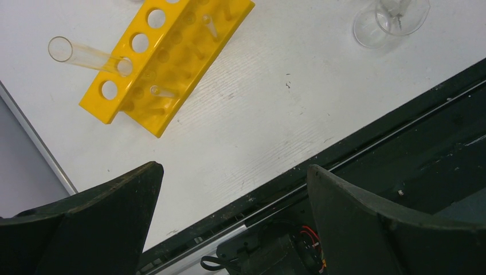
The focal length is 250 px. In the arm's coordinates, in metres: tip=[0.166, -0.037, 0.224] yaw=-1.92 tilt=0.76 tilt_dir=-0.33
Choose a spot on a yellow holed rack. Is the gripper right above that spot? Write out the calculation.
Yellow holed rack: pixel (188, 42)
Going straight down, the gripper lands at: (243, 133)
Gap right in the picture ≈ -0.076 m
Gap up in the picture ≈ 0.127 m
Picture right, in the arm's axes = (cos(yaw), sin(yaw)) = (cos(-1.92), sin(-1.92)) = (-0.342, -0.940)
Picture up, in the arm's axes = (-sin(yaw), cos(yaw)) = (0.940, -0.342)
Move = gap right × picture right + gap up × picture up = -0.076 × (-0.342, -0.940) + 0.127 × (0.940, -0.342) = (0.145, 0.028) m
Goal = tip + move = (0.166, -0.037) + (0.145, 0.028) = (0.311, -0.009) m
Distance to move = √(0.145² + 0.028²) = 0.148 m
Lined up (within 0.02 m)? 0.148 ≥ 0.02, so no
